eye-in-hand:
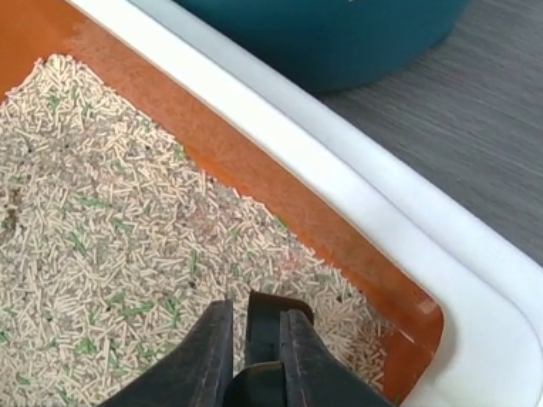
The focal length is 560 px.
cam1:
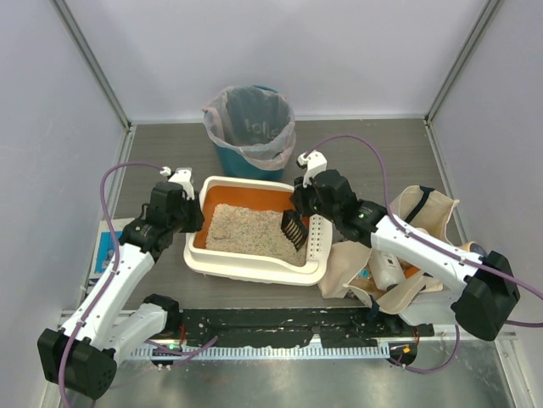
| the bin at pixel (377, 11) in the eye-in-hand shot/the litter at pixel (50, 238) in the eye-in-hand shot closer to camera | the bin |
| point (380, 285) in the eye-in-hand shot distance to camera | 299 millimetres |
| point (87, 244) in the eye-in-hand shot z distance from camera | 336 millimetres |
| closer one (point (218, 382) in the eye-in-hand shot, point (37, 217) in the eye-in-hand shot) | point (218, 382) in the eye-in-hand shot |
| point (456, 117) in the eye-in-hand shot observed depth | 343 millimetres |
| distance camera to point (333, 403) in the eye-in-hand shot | 79 millimetres |
